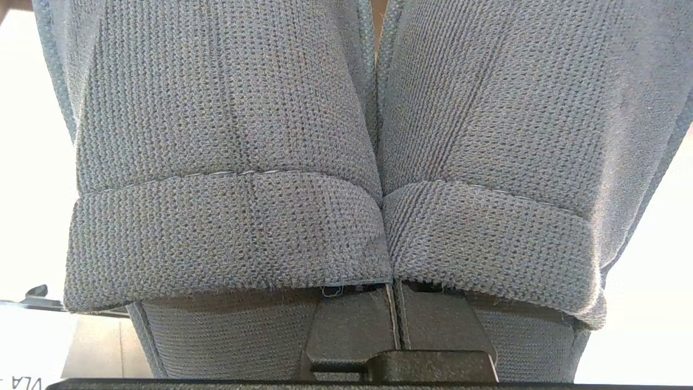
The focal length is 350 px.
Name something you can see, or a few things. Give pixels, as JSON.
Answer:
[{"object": "slippers", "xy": [228, 163]}]

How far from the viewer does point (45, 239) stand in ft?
2.029

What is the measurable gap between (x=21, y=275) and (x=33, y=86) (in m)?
0.373

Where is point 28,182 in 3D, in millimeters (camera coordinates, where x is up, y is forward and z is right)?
(21, 644, -595)

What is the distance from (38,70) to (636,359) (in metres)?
1.258

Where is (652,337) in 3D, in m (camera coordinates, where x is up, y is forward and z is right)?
(-0.256, 0.612, 0.545)

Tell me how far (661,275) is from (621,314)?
0.113m

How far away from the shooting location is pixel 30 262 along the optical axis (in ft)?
1.994

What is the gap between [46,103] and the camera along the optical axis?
2.238ft

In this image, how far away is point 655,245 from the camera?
0.653m

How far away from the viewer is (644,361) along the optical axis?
0.602m

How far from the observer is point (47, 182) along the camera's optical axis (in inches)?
25.37

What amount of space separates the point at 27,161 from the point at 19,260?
0.613 feet

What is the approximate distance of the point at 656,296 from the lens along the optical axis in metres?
0.630

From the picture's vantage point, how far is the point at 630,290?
2.073 ft
